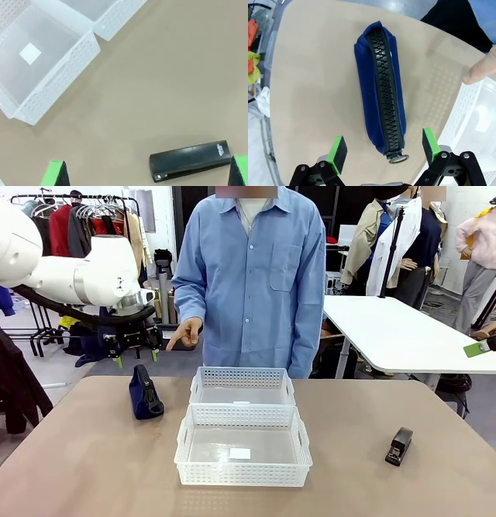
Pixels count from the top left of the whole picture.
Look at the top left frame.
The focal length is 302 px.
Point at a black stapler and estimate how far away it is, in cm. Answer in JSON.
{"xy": [190, 159], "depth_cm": 40.3}
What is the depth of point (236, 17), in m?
0.53
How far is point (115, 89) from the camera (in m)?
0.53
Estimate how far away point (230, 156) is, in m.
0.40
